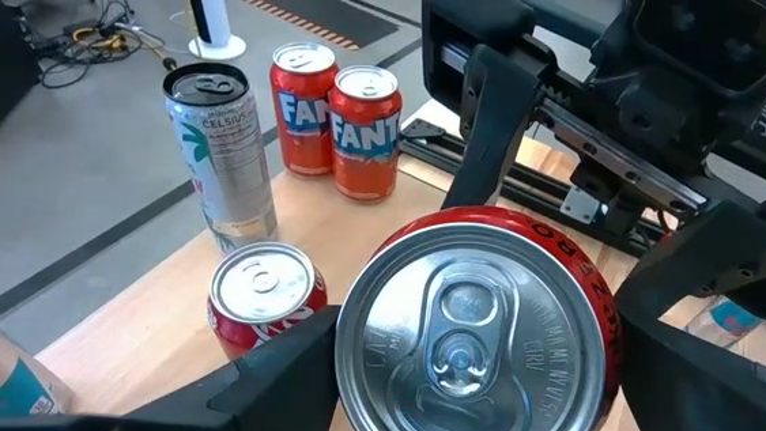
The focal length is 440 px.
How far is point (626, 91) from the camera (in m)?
0.148
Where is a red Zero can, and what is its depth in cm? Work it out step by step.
Position in the image: (267, 292)
Edges: (208, 320), (311, 261)
Span in pixels = sqrt((311 - 208)^2 + (320 - 261)^2) = 119 px
Real span ≈ 6.1 cm
Depth = focal length * real span / span in pixels = 440 * 6.1 / 119 = 22.6 cm
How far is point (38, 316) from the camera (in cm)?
137.6
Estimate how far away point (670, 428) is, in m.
0.082
